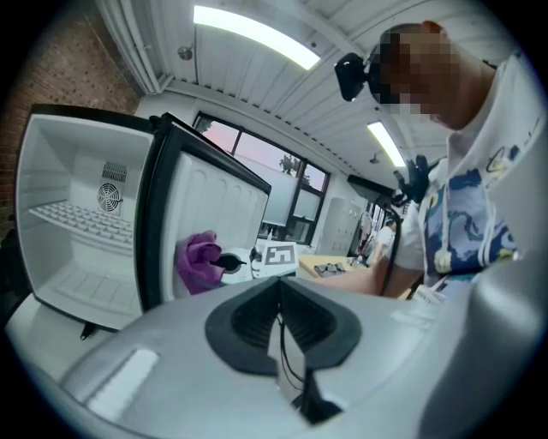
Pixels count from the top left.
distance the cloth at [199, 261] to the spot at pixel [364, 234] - 427 centimeters
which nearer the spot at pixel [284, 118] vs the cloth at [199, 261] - the cloth at [199, 261]
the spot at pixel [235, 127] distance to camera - 210 centimeters
